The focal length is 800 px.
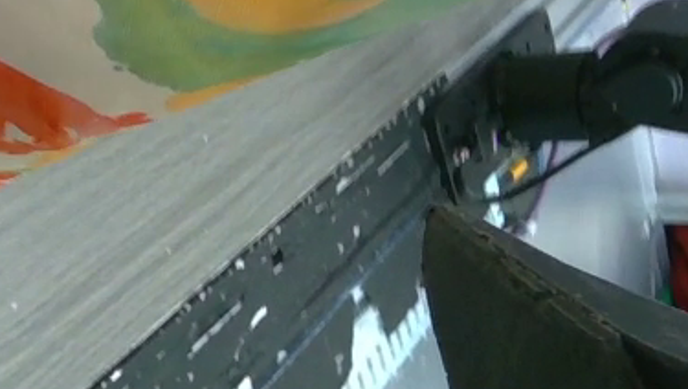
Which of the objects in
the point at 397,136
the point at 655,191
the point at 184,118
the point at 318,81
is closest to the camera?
the point at 184,118

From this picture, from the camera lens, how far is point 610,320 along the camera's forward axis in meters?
0.091

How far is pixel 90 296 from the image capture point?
30.3cm

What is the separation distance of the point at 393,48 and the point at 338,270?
0.138 metres

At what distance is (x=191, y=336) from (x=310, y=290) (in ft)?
0.279

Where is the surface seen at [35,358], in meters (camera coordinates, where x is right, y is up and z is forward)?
(-0.113, -0.061, 0.284)

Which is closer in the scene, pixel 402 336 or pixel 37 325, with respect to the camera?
pixel 37 325

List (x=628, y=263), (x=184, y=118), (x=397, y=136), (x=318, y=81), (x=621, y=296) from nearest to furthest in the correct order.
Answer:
(x=621, y=296) < (x=184, y=118) < (x=318, y=81) < (x=397, y=136) < (x=628, y=263)

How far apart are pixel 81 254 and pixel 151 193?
42mm

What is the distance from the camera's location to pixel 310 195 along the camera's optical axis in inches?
16.40

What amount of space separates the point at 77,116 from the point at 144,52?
24 millimetres

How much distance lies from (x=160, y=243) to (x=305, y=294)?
0.341 feet

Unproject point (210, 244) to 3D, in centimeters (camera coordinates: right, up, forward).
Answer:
(-6.1, -2.3, 35.7)

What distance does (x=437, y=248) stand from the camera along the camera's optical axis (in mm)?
144

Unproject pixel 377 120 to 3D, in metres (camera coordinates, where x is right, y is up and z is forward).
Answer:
(0.018, 0.043, 0.466)

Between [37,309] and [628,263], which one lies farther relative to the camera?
[628,263]

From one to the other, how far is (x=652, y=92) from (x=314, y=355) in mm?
246

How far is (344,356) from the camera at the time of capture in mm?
435

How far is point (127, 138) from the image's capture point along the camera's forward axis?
0.314 meters

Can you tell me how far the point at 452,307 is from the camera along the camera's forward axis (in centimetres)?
13.6

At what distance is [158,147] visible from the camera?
329mm

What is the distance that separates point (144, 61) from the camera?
100mm

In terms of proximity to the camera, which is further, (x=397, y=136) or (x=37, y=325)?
(x=397, y=136)
